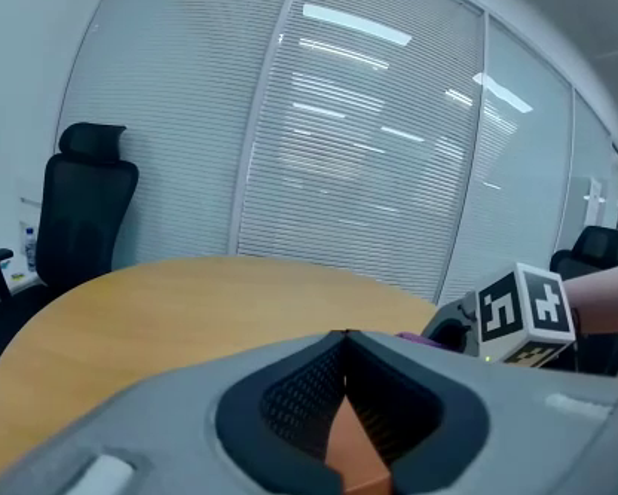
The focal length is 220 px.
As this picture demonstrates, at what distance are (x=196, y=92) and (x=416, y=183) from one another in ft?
3.704

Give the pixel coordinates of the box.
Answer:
(360, 458)

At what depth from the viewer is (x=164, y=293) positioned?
0.522 meters

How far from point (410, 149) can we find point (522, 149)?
2.819 ft

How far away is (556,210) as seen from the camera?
1071 millimetres

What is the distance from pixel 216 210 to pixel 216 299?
1.872 feet

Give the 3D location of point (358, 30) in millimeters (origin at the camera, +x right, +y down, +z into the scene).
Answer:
(197, -1039, 770)

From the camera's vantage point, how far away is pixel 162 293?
0.518 meters

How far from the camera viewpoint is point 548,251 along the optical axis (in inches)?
45.59

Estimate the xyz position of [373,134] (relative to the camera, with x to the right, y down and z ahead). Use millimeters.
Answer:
(286, -519, 917)

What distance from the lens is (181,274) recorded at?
2.096 feet

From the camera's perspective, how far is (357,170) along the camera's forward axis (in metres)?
0.960

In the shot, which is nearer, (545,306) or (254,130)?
(545,306)

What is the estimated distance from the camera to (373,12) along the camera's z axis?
737mm

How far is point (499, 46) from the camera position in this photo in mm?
753

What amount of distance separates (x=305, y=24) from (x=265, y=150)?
0.650 meters

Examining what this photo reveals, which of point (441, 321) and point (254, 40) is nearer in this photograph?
point (441, 321)
